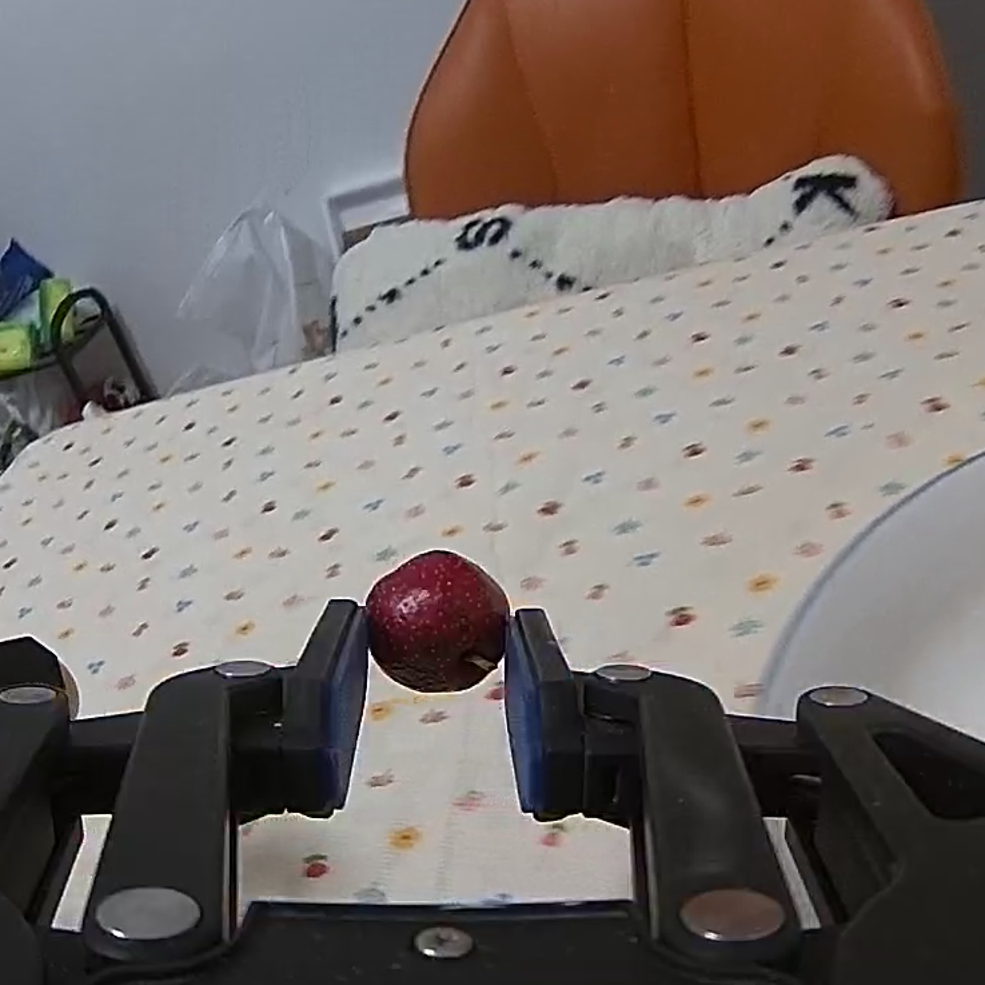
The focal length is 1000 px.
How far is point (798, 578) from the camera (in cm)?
27.3
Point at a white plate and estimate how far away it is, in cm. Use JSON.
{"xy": [949, 523], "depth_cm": 22.2}
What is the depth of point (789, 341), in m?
0.394
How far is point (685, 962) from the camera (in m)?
0.053
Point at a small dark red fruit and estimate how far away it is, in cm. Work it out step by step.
Location: (435, 637)
Opposite edges: (437, 550), (437, 693)
Span in the image = 693 - 550 = 143 px
Actual span ≈ 2.1 cm
Depth = focal length * actual span / span in the image = 1000 * 2.1 / 143 = 14.7 cm
